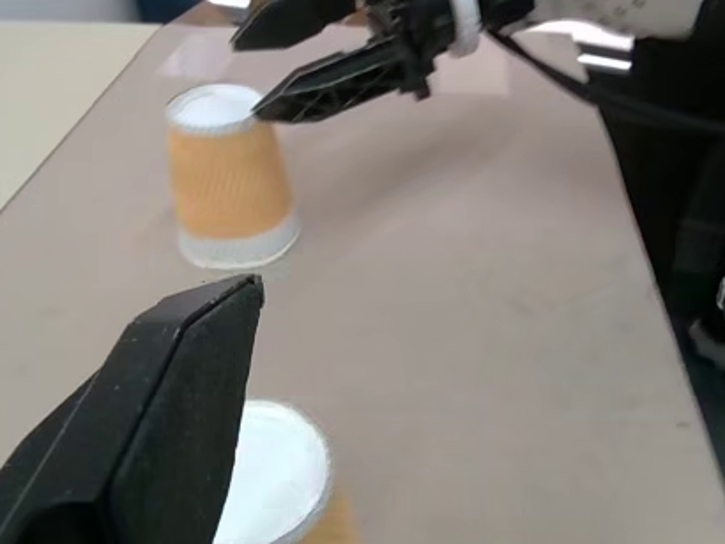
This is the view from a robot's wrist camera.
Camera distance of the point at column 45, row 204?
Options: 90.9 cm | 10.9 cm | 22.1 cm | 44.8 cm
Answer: 44.8 cm
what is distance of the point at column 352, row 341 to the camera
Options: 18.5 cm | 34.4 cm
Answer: 34.4 cm
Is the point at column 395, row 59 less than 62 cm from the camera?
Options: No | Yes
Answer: Yes
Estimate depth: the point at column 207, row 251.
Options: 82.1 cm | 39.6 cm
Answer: 39.6 cm
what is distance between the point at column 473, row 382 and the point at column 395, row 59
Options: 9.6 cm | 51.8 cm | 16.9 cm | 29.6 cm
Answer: 16.9 cm
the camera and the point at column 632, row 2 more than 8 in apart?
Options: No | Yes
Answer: Yes
